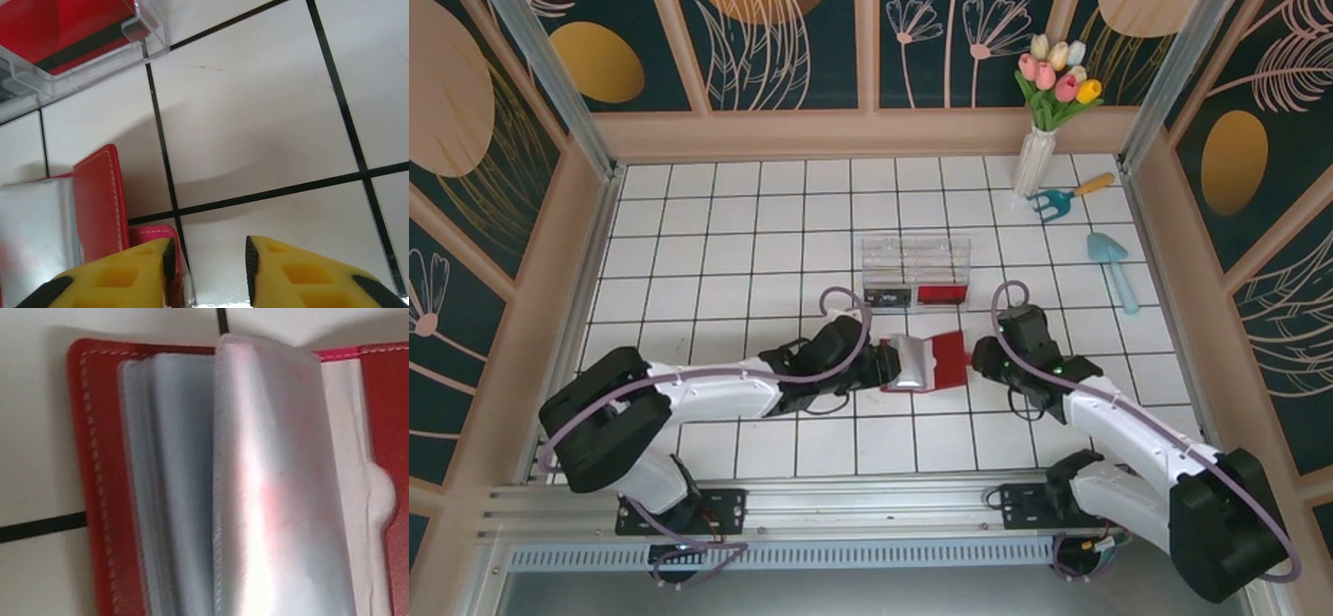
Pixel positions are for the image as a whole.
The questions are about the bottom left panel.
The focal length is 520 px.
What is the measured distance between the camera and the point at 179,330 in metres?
0.156

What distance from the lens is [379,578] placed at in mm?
173

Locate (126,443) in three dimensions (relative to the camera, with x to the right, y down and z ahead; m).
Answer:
(-0.020, -0.005, 0.137)

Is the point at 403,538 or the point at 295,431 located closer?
the point at 295,431

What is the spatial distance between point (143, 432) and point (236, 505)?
3.1 centimetres

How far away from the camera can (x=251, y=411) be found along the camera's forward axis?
14.3 centimetres

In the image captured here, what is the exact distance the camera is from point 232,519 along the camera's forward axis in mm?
139

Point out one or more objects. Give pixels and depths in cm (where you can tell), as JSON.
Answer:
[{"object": "open card holder", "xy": [308, 525], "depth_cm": 14.9}, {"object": "clear sleeves", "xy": [281, 544]}]

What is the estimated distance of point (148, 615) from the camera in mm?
138

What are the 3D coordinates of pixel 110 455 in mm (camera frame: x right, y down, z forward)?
(-23, -2, 134)

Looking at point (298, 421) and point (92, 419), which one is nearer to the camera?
point (92, 419)

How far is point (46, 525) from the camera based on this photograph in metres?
0.133

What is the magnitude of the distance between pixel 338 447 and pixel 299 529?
0.127 feet

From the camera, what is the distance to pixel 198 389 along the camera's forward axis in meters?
0.147

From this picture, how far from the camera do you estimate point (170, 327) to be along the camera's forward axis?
0.154 metres

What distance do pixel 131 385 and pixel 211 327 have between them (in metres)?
0.038

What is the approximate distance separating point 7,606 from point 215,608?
5.1 cm
